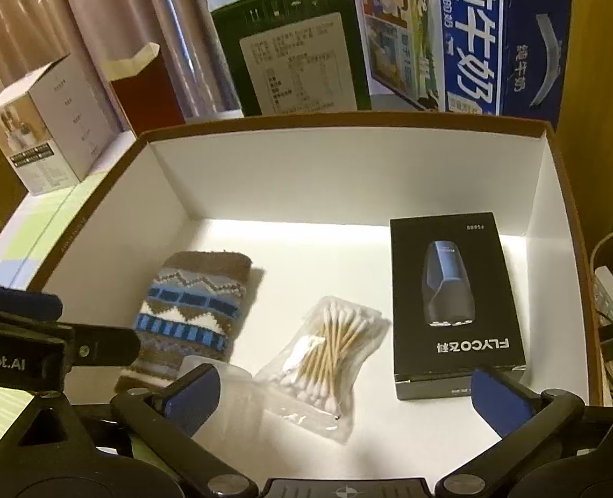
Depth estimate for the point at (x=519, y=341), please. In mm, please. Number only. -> 207
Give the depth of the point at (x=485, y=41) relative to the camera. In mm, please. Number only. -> 293
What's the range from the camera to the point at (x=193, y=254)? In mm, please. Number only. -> 349
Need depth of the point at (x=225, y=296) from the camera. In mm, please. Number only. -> 313
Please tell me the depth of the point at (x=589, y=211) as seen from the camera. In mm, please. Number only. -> 581
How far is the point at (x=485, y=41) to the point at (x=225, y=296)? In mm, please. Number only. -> 311
